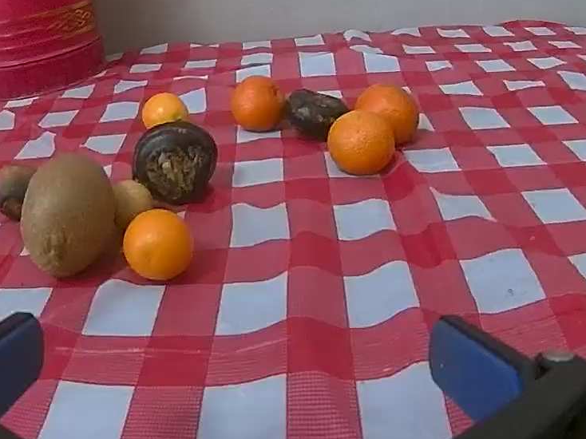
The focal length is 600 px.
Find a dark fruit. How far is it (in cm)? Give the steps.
Location: (176, 158)
Opposite edges: (136, 144), (210, 177)
Size in pixels = sqrt((210 - 136)^2 + (177 - 144)^2) = 81 px
Physical size ≈ 4.5 cm
Distance from the camera = focal length * physical size / size in pixels = 600 * 4.5 / 81 = 33.3 cm
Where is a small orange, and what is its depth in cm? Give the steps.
Location: (158, 237)
Opposite edges: (157, 209), (157, 280)
Size in pixels = 280 - 209 = 71 px
Physical size ≈ 3.2 cm
Distance from the camera = focal length * physical size / size in pixels = 600 * 3.2 / 71 = 27.0 cm
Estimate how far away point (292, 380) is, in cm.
20.0
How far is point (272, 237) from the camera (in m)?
0.29
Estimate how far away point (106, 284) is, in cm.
27.0
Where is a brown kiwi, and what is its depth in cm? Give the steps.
Location: (69, 204)
Opposite edges: (68, 153), (68, 275)
Size in pixels = 275 - 153 = 122 px
Physical size ≈ 5.8 cm
Distance from the camera = focal length * physical size / size in pixels = 600 * 5.8 / 122 = 28.5 cm
